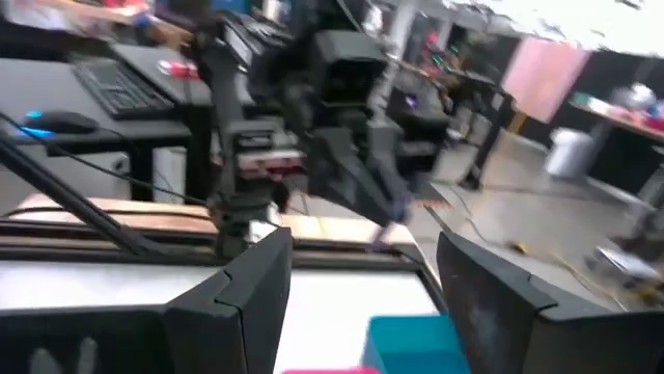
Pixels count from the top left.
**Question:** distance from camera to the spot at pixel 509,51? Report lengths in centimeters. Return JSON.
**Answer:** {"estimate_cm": 476.7}

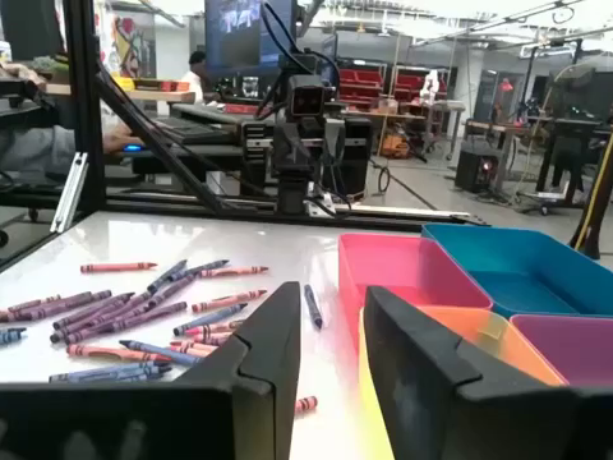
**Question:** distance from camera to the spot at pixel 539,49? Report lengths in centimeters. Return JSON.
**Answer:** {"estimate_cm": 389.9}

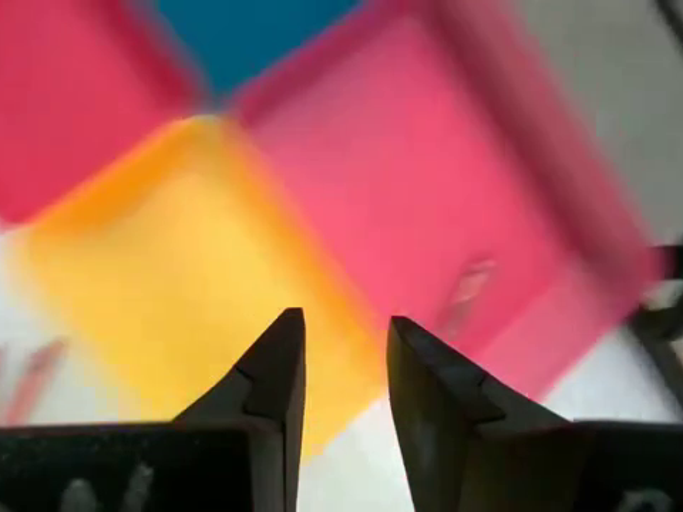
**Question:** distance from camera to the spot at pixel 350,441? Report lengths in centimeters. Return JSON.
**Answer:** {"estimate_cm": 32.0}

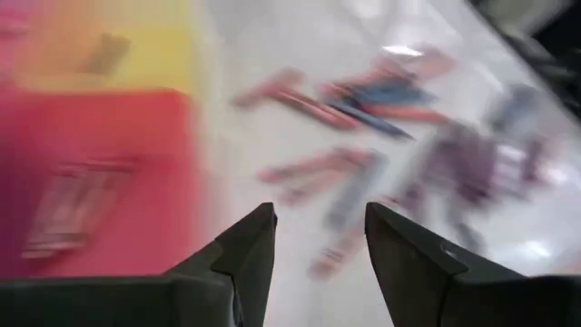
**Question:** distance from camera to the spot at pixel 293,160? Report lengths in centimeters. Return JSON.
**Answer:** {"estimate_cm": 27.3}

